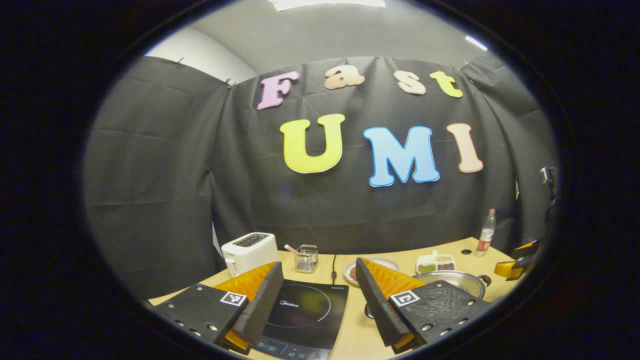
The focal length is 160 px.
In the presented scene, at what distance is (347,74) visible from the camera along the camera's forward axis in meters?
0.813

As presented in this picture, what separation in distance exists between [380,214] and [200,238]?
1.006 metres

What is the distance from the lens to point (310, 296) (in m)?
0.337

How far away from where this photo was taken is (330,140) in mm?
777

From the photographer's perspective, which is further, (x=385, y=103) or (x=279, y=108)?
(x=279, y=108)

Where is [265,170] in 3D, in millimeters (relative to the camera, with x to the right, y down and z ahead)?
(-297, -77, 837)

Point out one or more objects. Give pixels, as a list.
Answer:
- ceiling lamp [327, 4]
- induction cooktop [305, 309]

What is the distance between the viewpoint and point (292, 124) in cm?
82.0

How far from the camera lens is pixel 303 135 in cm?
80.4

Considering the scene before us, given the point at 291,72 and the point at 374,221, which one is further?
the point at 291,72

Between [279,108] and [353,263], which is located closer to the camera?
[353,263]

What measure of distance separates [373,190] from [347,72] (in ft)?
2.888

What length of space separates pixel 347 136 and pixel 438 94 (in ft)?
2.446

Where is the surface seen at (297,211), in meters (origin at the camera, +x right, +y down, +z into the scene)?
(-0.116, 0.166, 0.798)

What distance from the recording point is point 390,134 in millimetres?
722

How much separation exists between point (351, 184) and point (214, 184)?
2.834 ft

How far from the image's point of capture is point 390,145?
0.721 meters

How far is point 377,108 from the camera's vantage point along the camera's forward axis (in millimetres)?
744
